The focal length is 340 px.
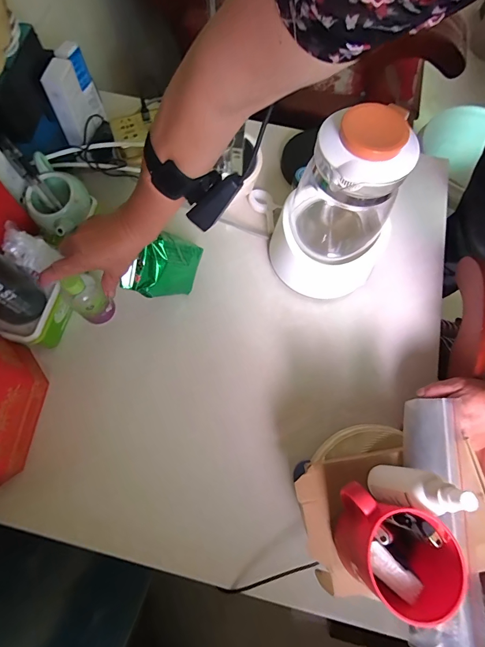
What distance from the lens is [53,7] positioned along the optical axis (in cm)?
66.8

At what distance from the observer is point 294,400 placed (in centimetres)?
52.2

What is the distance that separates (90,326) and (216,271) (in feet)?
0.74

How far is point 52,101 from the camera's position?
1.718 feet

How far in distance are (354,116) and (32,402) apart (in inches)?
21.63

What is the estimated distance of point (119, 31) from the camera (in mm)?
804

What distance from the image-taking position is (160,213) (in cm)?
38.9

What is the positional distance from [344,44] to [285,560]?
526mm

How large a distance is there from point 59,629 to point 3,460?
0.38 metres

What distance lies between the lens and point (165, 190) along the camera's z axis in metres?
0.36

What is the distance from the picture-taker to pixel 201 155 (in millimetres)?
326

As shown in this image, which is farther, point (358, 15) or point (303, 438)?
point (303, 438)

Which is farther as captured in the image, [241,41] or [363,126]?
[363,126]

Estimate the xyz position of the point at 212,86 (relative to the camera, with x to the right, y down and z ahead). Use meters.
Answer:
(-0.024, -0.185, 0.267)

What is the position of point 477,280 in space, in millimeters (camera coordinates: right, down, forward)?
(357, -65, 519)

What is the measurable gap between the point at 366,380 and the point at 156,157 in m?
0.42

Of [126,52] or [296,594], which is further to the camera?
[126,52]

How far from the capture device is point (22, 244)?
1.440ft

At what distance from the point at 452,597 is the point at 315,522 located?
135 mm

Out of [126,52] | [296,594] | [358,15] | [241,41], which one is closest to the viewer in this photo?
[358,15]

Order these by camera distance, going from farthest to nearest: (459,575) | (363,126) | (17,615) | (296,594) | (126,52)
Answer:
(126,52) → (17,615) → (296,594) → (363,126) → (459,575)

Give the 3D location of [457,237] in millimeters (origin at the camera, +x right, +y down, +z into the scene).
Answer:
(420, -167, 666)

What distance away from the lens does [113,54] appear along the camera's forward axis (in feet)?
2.75
